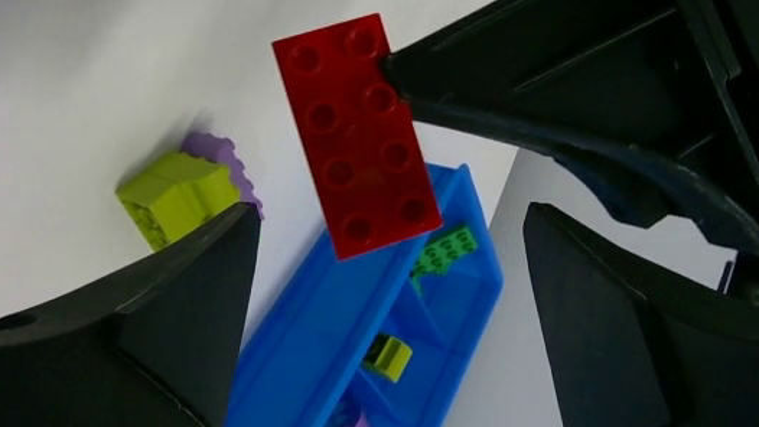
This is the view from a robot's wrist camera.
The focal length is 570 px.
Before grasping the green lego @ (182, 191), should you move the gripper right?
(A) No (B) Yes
(A) No
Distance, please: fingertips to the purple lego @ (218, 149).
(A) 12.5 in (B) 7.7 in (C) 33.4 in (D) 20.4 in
(B) 7.7 in
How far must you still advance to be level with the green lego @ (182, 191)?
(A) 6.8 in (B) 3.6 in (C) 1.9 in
(B) 3.6 in
